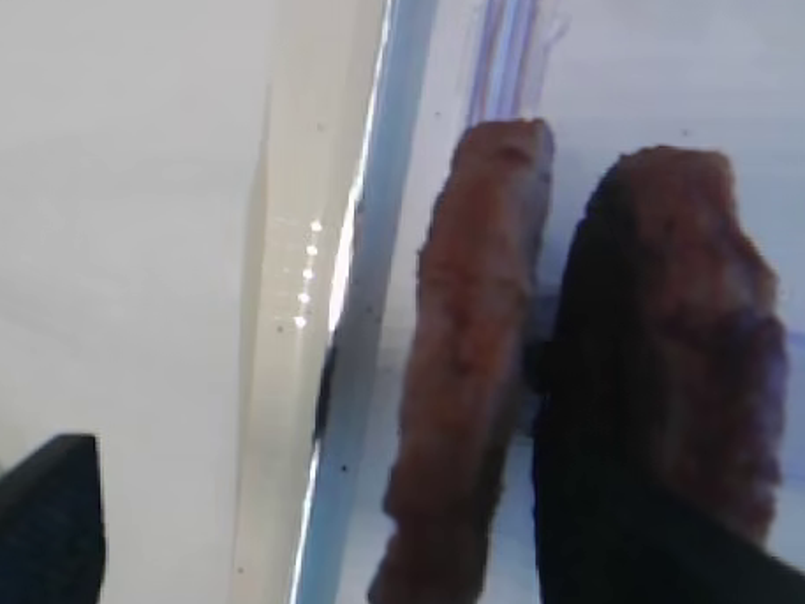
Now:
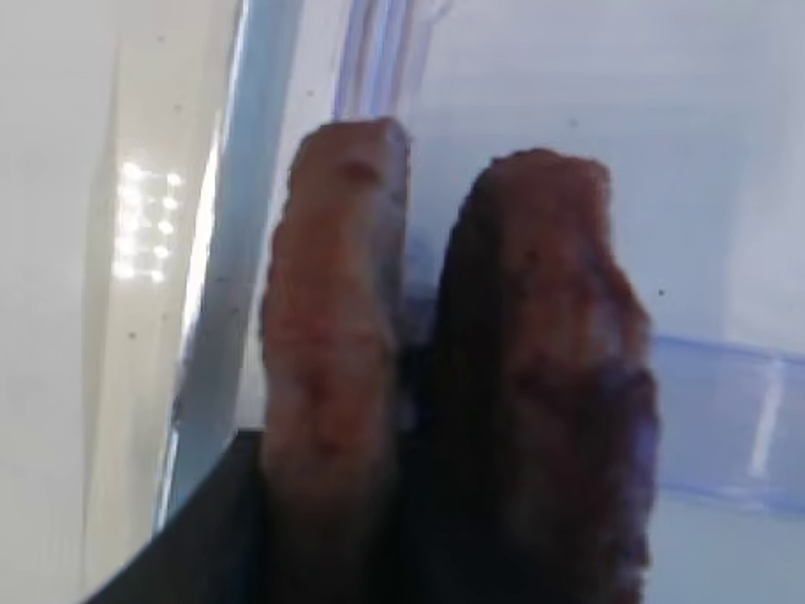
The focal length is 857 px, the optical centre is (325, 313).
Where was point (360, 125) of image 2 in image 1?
[504, 130]
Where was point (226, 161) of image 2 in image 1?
[363, 174]
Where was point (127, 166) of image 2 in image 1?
[277, 181]
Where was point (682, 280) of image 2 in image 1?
[791, 277]
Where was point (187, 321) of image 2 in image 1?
[333, 311]
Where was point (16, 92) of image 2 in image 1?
[184, 119]
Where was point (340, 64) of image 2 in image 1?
[466, 86]
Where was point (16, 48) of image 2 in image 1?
[185, 82]
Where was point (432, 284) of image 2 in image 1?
[555, 281]
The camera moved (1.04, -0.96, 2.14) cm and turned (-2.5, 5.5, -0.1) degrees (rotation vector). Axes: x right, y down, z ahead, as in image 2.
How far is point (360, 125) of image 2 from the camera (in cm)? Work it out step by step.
In image 1: (504, 130)
Lens distortion: small
Without the rotation = (504, 130) rotated by (2.5, -5.5, 0.1) degrees = (421, 94)
Parallax in x = 421 - 360 = 61 px
Pixels from centre = 421 - 325 = 96 px
Depth = (focal length × move right - pixels from centre × move ahead) / parallax = (857 × 1.04 - 96 × 2.14) / 61 = (891.28 - 205.44) / 61 = 685.84 / 61 = 11.2 cm
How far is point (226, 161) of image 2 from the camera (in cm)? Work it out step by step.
In image 1: (363, 174)
Lens distortion: small
Without the rotation = (363, 174) rotated by (2.5, -5.5, 0.1) degrees = (281, 135)
Parallax in x = 281 - 226 = 55 px
Pixels from centre = 281 - 325 = -44 px
Depth = (focal length × move right - pixels from centre × move ahead) / parallax = (857 × 1.04 - (-44) × 2.14) / 55 = (891.28 - (-94.16)) / 55 = 985.44 / 55 = 17.9 cm
